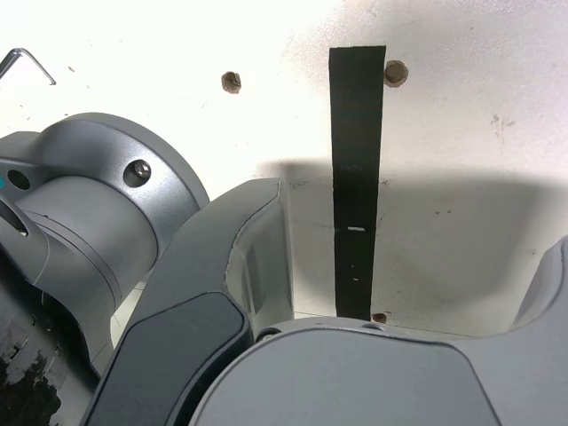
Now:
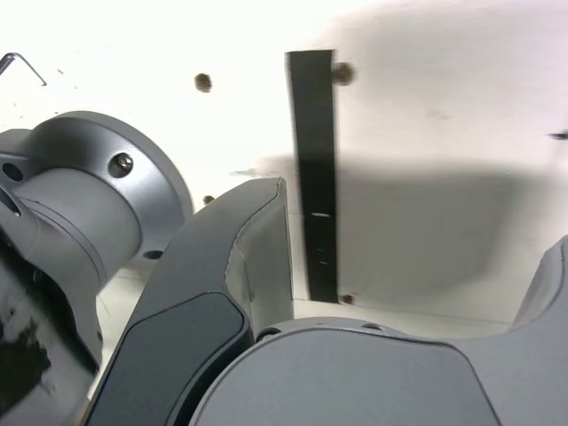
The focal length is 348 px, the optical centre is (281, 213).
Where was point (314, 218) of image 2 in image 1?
[349, 232]
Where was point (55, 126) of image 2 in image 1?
[65, 129]
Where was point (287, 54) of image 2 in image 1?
[331, 51]
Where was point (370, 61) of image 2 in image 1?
[428, 59]
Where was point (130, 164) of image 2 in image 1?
[147, 172]
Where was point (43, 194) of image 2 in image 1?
[52, 206]
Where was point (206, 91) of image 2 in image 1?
[234, 92]
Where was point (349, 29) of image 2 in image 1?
[405, 22]
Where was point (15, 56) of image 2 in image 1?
[22, 52]
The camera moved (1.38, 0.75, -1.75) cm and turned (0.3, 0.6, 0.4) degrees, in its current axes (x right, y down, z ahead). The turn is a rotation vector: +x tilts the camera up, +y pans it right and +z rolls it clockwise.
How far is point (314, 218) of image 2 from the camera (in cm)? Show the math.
In image 1: (349, 232)
Lens distortion: small
With the camera's turn undone = (349, 232) rotated by (-0.3, -0.6, -0.4) degrees = (345, 233)
Parallax in x = 345 - 314 = 31 px
Pixels from centre = 345 - 281 = 64 px
Depth = (focal length * move right - pixels from centre * move ahead) / parallax = (348 * 1.38 - 64 * (-1.75)) / 31 = (480.24 - (-112)) / 31 = 592.24 / 31 = 19.1 cm
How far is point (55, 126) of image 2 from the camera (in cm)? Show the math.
In image 1: (65, 129)
Lens distortion: small
With the camera's turn undone = (65, 129) rotated by (-0.3, -0.6, -0.4) degrees = (60, 132)
Parallax in y = 132 - 126 = 6 px, too small to triangulate
Depth by eye ~ 17.4 cm
